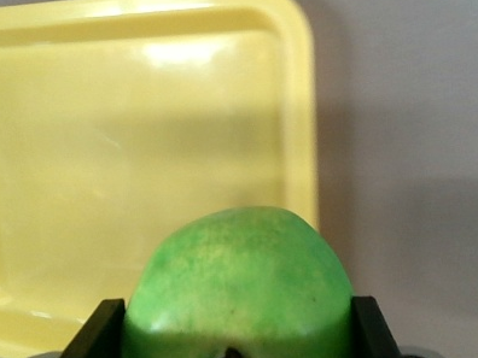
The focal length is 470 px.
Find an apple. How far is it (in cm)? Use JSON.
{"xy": [235, 333], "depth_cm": 12.1}
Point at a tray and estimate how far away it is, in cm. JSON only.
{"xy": [66, 129], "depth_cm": 33.4}
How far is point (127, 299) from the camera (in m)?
0.341
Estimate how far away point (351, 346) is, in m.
0.136
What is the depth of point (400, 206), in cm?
27.2
